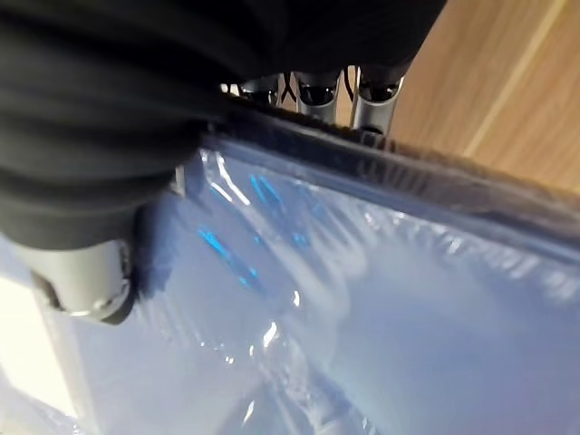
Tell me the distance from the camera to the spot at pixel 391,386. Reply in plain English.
The spot at pixel 391,386 appears at a camera distance of 0.092 meters.

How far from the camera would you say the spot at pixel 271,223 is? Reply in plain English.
From where the picture was taken, the spot at pixel 271,223 is about 0.078 meters away.

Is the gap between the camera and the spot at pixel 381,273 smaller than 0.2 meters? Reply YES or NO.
YES.

